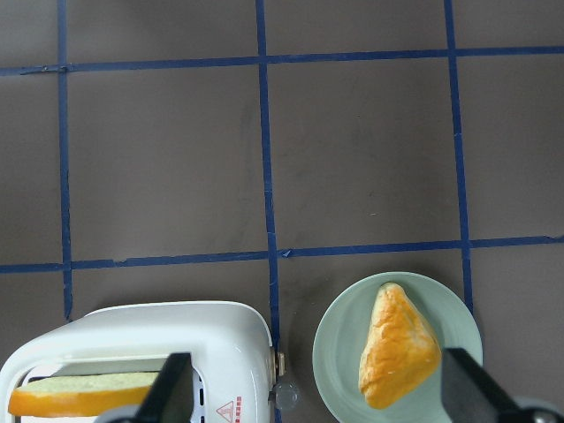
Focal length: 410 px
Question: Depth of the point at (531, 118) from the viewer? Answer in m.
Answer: 0.506 metres

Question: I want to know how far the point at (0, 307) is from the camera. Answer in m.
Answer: 0.492 metres

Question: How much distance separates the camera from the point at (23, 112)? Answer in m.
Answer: 0.495 metres

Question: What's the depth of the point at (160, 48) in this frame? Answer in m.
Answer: 0.499 metres

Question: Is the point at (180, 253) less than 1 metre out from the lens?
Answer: yes

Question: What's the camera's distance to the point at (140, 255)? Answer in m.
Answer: 0.495 metres

